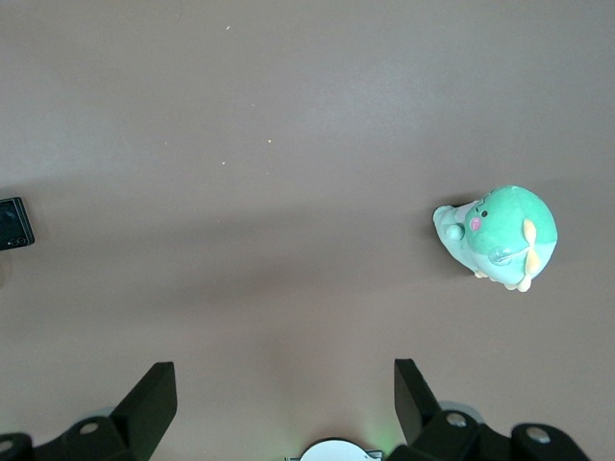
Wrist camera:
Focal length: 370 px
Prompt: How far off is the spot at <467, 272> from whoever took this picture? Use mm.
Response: That's 627 millimeters.

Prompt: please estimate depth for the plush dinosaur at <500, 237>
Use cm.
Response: I'd say 44.5 centimeters.

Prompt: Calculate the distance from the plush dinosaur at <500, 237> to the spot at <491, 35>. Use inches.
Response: About 12.6 inches apart.

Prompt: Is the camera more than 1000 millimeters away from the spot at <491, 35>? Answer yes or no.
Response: no

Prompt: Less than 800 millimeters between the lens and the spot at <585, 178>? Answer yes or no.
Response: yes

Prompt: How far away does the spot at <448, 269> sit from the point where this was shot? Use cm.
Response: Estimated at 62.7 centimeters.

